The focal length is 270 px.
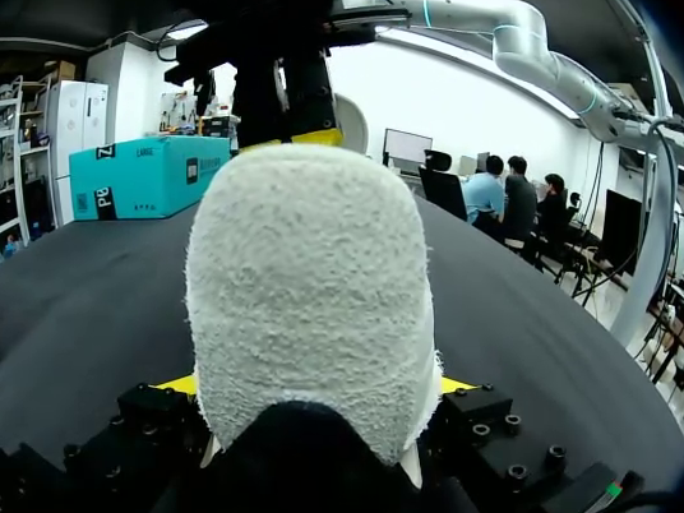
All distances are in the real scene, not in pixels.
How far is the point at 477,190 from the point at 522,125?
230.7 cm

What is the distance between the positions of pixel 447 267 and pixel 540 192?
4299 mm

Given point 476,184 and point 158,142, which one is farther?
point 476,184

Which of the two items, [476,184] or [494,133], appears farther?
[494,133]

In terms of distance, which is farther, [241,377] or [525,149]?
[525,149]

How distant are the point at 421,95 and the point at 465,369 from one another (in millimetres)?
3588

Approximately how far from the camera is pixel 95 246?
0.274 m

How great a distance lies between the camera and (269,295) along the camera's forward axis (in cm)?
5.2

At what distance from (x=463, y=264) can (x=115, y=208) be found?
2.084ft

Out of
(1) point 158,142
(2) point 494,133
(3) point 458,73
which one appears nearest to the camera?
(1) point 158,142

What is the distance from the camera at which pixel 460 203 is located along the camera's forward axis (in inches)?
76.30

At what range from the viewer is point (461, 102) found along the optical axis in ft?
9.637

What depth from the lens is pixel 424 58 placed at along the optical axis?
2.702 meters

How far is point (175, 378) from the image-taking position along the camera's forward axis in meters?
0.128

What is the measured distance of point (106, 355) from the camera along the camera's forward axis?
0.405 ft

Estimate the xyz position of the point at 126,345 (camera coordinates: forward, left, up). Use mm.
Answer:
(139, 152, -62)

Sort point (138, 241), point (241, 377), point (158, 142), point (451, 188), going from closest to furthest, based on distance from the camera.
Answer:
point (241, 377)
point (138, 241)
point (158, 142)
point (451, 188)

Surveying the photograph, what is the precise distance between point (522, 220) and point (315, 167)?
2876mm

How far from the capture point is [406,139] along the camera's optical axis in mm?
2986

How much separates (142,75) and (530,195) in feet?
16.021

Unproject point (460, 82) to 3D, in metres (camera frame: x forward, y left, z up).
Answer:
(2.833, -1.643, 2.351)

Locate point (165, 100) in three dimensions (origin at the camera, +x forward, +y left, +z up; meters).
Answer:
(2.579, 2.281, 2.155)

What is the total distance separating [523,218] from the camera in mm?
2244
